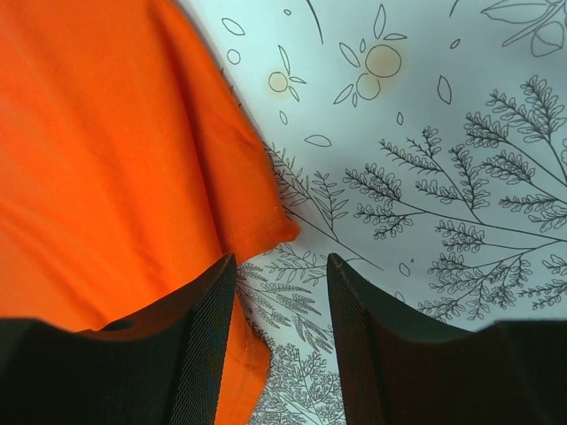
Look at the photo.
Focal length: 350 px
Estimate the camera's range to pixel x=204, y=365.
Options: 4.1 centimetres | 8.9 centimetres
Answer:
8.9 centimetres
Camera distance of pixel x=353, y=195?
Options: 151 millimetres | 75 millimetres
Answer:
151 millimetres
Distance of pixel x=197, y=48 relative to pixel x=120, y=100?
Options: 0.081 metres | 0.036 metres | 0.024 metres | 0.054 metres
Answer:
0.054 metres
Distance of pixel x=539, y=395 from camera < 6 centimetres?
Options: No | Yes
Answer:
Yes
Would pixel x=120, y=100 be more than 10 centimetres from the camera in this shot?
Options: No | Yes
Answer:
Yes
